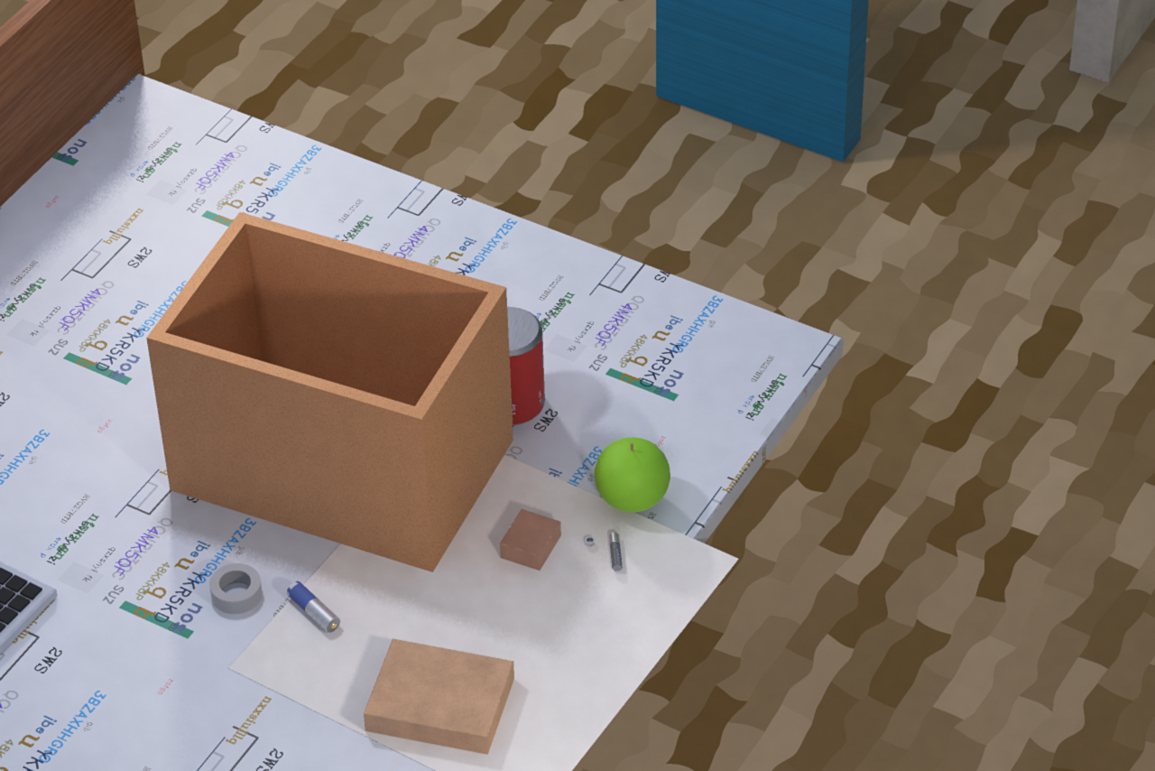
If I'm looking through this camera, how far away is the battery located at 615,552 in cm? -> Roughly 327cm.
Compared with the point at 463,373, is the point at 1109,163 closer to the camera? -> No.
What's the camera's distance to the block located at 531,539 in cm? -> Roughly 326cm.
